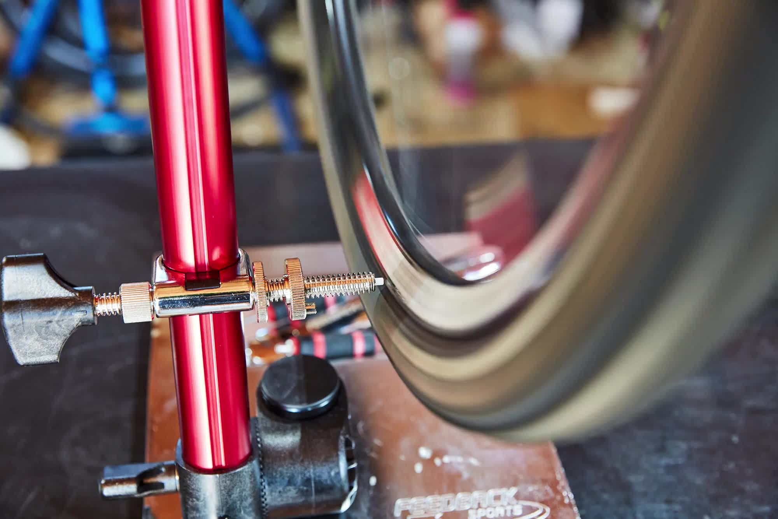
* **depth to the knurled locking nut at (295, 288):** 0.388 m
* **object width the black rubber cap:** 0.027 m
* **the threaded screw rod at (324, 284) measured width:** 0.007 m
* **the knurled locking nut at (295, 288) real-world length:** 0.022 m
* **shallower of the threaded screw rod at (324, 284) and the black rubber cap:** The threaded screw rod
